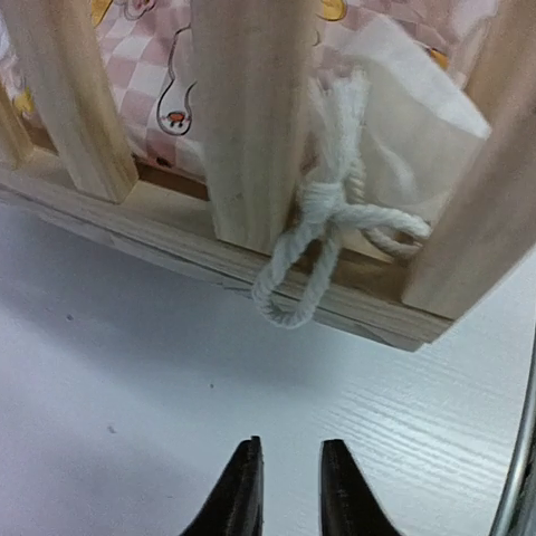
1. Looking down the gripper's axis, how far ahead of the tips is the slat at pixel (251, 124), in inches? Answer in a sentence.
Measured along the approach axis, the fingertips are short of the slat at pixel (251, 124) by 1.3 inches.
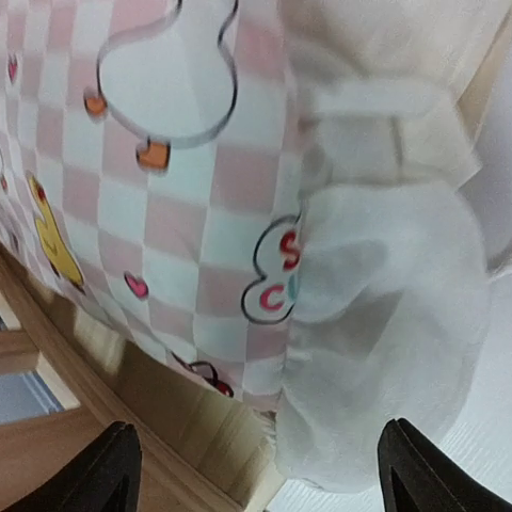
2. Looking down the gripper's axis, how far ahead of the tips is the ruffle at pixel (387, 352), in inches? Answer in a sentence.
Measured along the approach axis, the fingertips are short of the ruffle at pixel (387, 352) by 1.4 inches.
